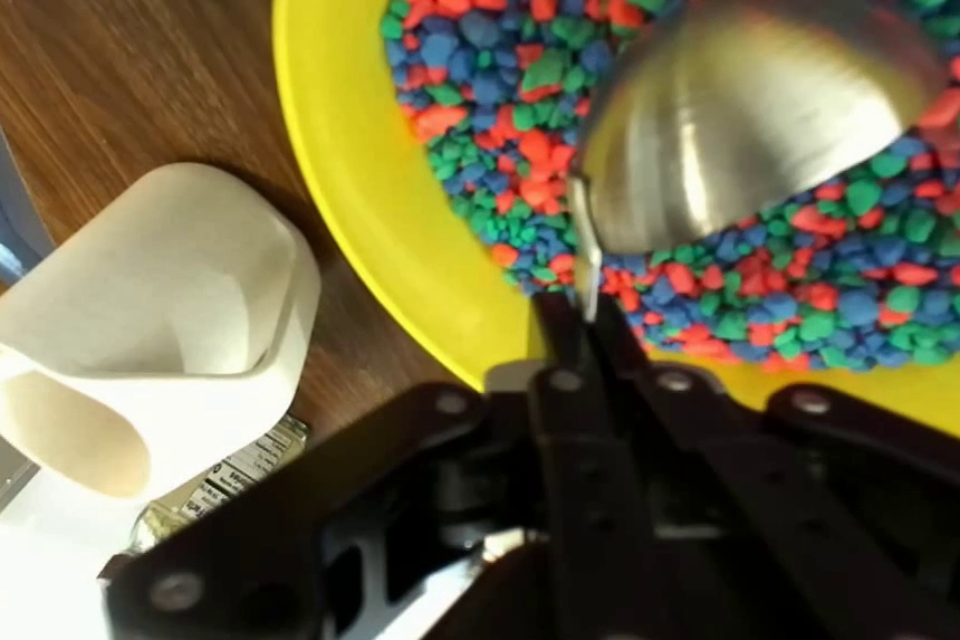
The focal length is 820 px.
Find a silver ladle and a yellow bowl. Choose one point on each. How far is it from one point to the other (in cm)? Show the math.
Silver ladle: pixel (755, 108), depth ≈ 12.6 cm
Yellow bowl: pixel (353, 149), depth ≈ 19.1 cm
Difference in the image plane ≈ 6.8 cm
Depth difference = 19.1 - 12.6 = 6.5 cm
Straight-line distance = sqrt(difference in the image plane^2 + depth difference^2) = sqrt(6.8^2 + 6.5^2) = 9.4 cm
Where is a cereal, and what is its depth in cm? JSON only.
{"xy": [487, 69], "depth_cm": 18.2}
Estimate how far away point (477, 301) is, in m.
0.214
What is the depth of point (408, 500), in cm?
10.8
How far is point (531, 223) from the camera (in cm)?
20.6
